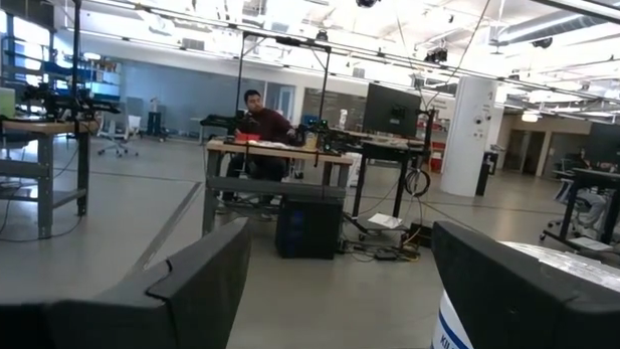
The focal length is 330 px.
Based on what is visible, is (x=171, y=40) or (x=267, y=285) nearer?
(x=267, y=285)

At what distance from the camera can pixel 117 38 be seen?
15.993 ft

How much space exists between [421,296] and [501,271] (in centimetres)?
215.3

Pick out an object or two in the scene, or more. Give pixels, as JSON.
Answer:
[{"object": "person", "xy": [258, 112]}]

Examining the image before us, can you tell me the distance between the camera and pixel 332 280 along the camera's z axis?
206.8 cm

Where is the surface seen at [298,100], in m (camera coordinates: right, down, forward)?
(-0.171, -1.161, 5.092)

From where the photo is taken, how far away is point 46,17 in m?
4.238

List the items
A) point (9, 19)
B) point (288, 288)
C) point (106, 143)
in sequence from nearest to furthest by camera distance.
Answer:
point (288, 288), point (9, 19), point (106, 143)

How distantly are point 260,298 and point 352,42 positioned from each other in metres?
4.451

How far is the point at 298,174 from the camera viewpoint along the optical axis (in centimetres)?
270.1

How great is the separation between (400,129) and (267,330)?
2202 mm

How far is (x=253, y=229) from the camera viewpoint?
2686 mm

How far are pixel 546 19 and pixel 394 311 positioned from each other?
4.289 m

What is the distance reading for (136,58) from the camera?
194.94 inches

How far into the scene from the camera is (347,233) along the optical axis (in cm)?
278.5

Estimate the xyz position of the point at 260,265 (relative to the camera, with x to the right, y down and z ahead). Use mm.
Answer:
(-326, 601, 2162)

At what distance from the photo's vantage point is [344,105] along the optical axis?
5.047m

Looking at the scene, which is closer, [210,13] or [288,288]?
[288,288]
